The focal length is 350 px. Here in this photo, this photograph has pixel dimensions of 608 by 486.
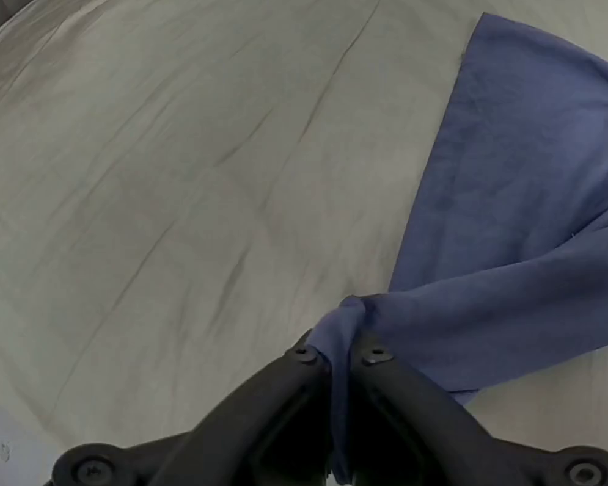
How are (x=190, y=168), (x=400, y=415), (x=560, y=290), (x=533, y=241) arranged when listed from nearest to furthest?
(x=400, y=415), (x=560, y=290), (x=533, y=241), (x=190, y=168)

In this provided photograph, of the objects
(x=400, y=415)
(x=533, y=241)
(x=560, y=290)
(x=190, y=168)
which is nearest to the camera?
(x=400, y=415)

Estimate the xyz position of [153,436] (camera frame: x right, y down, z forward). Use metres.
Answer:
(-0.075, 0.098, 0.149)

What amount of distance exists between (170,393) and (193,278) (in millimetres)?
61

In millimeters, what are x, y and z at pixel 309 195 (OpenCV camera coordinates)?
(3, -28, 201)

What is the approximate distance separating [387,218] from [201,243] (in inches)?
4.17

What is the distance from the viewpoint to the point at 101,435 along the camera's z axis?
0.147 meters

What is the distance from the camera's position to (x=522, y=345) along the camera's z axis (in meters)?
0.149

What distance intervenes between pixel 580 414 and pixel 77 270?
29.9cm

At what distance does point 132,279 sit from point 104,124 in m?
0.131

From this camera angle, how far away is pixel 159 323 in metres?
0.171

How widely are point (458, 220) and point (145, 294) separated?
18.1 centimetres

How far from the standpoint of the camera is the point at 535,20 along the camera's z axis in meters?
0.295

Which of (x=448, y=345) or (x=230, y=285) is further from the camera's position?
(x=230, y=285)

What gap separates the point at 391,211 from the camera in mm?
195

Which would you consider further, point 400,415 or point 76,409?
point 76,409

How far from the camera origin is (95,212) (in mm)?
198

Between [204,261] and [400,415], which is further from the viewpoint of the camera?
[204,261]

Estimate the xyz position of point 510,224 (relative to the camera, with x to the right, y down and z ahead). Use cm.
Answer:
(12.3, -0.7, 18.3)

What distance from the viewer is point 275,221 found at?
194 millimetres

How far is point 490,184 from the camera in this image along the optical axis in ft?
0.650

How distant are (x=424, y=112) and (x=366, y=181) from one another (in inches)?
3.12

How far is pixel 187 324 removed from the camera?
0.171m
